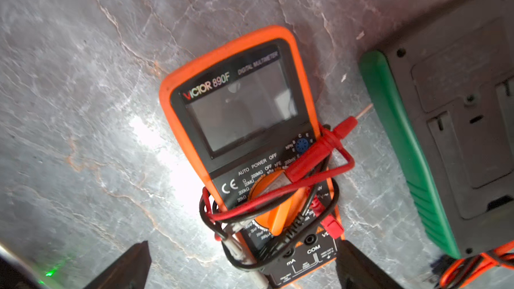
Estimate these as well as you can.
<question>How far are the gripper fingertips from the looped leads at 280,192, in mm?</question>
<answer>38 millimeters</answer>
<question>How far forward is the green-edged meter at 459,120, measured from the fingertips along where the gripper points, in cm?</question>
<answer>5.4 centimeters</answer>
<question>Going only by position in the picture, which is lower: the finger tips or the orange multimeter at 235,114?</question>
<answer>The finger tips</answer>
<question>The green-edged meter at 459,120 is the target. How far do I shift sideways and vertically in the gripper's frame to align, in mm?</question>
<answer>Right 141 millimeters; up 43 millimeters</answer>
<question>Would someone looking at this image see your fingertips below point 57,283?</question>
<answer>No</answer>
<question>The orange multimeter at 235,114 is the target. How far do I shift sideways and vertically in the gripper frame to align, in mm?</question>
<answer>Left 3 millimeters; up 49 millimeters</answer>
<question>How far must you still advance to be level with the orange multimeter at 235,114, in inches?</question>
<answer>1.9 inches</answer>
